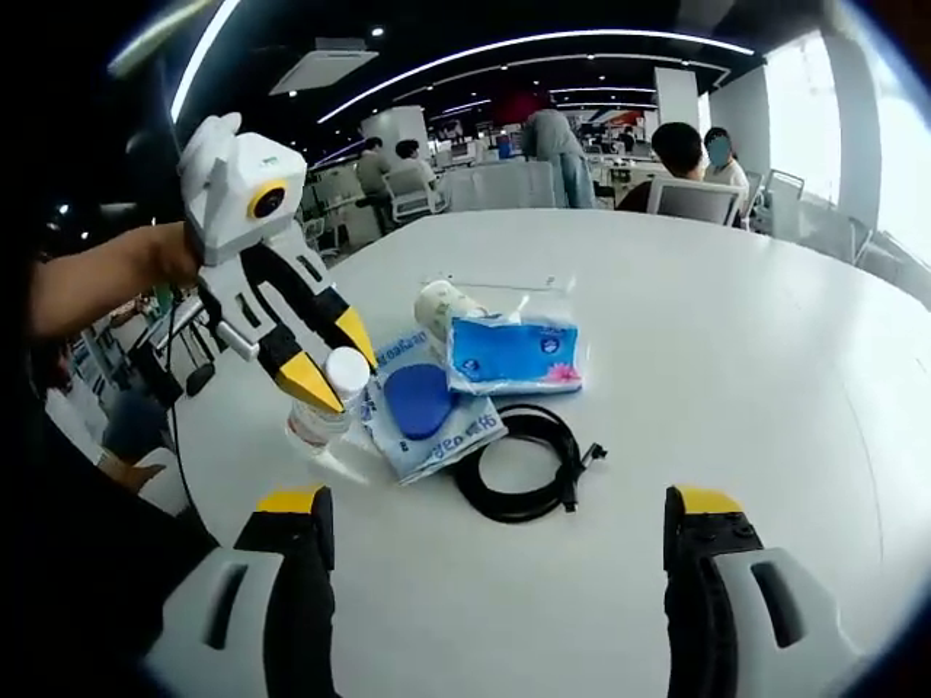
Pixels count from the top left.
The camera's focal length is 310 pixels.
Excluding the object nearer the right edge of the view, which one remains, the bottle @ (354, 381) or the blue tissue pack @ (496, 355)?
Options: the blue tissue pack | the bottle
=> the bottle
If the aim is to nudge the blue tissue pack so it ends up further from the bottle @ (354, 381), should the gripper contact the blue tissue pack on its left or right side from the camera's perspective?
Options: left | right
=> left
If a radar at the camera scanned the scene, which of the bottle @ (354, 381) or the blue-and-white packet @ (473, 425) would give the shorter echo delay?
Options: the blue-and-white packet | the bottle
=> the bottle
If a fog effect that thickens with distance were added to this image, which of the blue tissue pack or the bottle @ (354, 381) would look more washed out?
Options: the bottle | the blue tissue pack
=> the blue tissue pack
